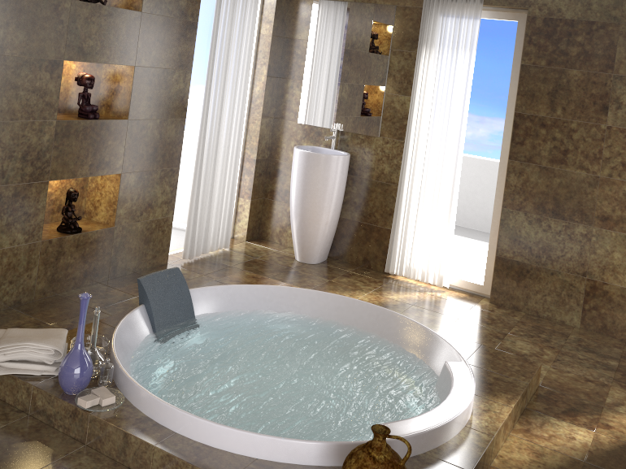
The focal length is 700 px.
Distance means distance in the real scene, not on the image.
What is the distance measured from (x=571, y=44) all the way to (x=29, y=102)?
3611 mm

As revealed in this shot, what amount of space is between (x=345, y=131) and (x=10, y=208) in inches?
108

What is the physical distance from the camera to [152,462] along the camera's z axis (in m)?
2.86

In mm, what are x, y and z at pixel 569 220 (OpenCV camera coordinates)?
(1811, -101, 5060)

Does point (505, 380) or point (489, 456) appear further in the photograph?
point (505, 380)

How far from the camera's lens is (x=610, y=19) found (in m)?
4.67

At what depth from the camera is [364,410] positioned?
343cm

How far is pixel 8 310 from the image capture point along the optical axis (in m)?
4.16

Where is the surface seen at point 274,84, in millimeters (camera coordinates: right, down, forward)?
(-337, -1287, 5999)

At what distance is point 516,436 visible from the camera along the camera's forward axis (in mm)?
3555

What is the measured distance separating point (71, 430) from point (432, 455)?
56.6 inches

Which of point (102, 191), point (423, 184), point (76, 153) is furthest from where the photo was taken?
point (423, 184)

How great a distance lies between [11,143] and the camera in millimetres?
3865

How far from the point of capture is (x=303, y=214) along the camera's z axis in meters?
5.63

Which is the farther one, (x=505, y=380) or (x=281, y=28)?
(x=281, y=28)

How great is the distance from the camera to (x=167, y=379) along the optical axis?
345 centimetres

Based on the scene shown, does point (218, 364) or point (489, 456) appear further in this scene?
point (218, 364)

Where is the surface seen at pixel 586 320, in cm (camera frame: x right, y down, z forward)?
(190, 58, 513)

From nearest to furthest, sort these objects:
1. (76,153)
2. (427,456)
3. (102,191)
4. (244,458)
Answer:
(244,458) → (427,456) → (76,153) → (102,191)

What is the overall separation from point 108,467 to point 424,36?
12.4ft

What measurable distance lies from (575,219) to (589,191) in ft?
0.72

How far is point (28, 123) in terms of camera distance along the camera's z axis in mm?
3924

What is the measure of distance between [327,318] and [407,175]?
1.62 metres
